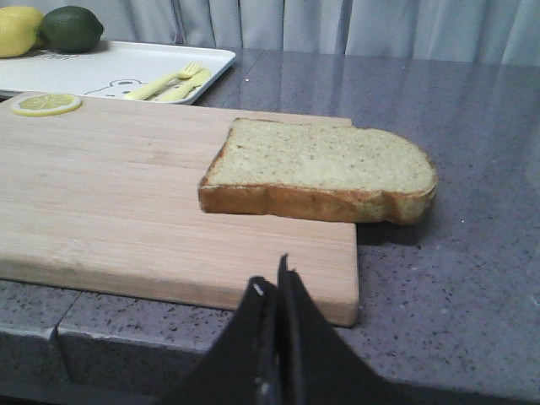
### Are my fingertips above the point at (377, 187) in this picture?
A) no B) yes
A

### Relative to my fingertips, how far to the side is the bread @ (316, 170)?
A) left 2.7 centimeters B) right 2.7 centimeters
B

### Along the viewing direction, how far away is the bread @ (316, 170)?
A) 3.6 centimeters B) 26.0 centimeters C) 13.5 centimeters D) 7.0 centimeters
B

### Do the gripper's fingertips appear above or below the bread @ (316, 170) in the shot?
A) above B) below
B

